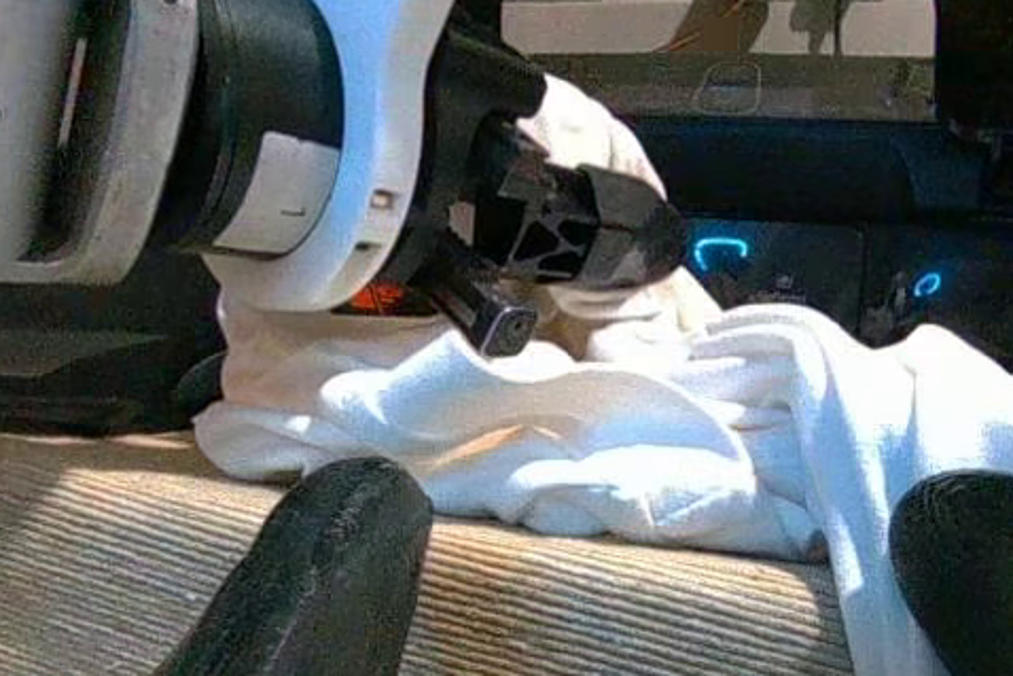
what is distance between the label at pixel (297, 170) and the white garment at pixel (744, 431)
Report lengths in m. 0.081
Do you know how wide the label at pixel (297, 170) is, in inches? 0.5
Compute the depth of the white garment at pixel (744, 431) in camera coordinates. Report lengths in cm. 12.5
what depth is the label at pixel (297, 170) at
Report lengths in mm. 136
